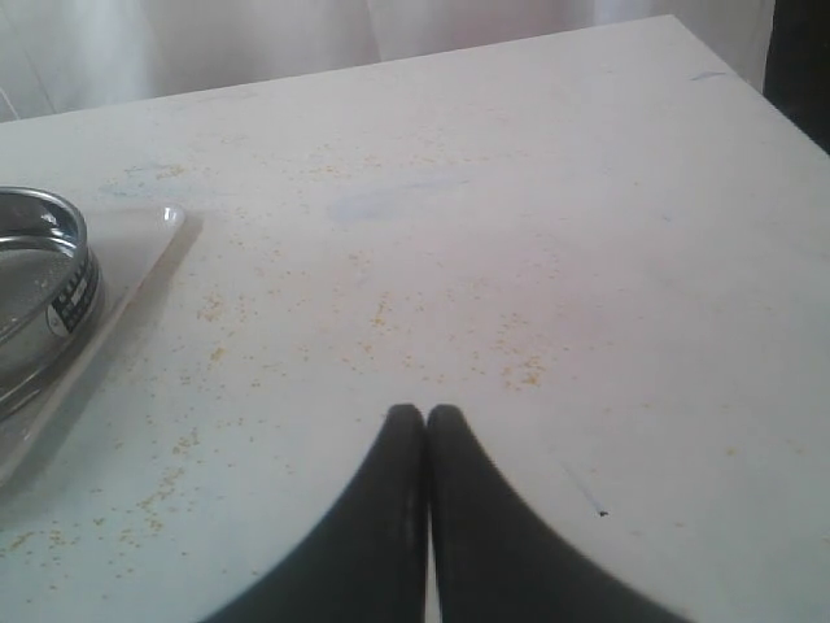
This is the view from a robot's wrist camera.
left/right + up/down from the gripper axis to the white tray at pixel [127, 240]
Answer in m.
0.205 m to the left, 0.059 m down
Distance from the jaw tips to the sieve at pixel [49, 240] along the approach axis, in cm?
33.3 cm
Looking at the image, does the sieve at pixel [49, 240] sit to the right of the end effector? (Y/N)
N
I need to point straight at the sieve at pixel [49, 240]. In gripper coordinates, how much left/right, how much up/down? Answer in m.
0.250 m to the left, 0.054 m down
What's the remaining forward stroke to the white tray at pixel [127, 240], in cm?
35.2 cm
